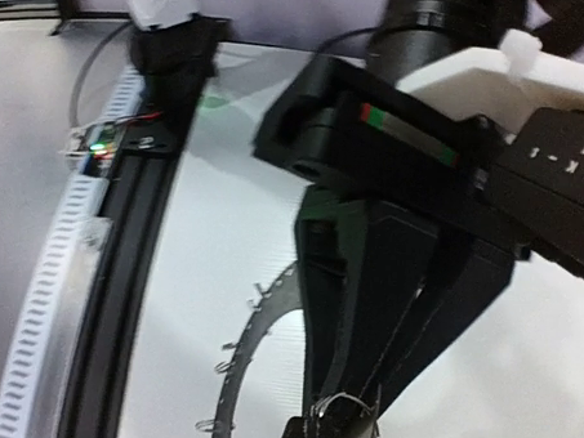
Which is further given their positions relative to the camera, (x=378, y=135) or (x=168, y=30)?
(x=168, y=30)

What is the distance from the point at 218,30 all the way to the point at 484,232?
671 millimetres

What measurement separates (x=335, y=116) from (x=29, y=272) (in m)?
0.43

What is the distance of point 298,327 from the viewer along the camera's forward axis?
41.4 cm

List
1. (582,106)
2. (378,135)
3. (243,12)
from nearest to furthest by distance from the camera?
(582,106) < (378,135) < (243,12)

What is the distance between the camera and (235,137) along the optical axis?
541 millimetres

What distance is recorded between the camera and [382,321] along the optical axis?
114 mm

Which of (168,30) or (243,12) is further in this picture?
(243,12)

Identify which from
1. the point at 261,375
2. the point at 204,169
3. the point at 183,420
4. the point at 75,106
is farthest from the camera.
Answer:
the point at 75,106

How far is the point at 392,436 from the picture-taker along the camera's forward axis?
36.3cm

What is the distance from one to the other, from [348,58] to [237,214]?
33.8cm

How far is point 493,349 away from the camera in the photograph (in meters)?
0.42

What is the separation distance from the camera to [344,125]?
0.10 m

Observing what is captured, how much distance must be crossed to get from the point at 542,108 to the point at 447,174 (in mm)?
46

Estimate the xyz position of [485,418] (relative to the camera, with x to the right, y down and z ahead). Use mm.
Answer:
(187, 197, 375)

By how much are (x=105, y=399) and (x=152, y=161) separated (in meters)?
0.28

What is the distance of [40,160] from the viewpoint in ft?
1.61

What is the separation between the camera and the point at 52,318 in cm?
38.9

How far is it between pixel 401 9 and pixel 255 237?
0.35 meters

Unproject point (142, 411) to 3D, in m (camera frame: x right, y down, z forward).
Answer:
(-0.134, 0.172, 0.355)

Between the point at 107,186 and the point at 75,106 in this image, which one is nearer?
the point at 107,186

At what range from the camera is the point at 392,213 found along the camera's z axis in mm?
107

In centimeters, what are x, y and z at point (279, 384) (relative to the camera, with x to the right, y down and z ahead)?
(-1.3, 15.1, 38.4)
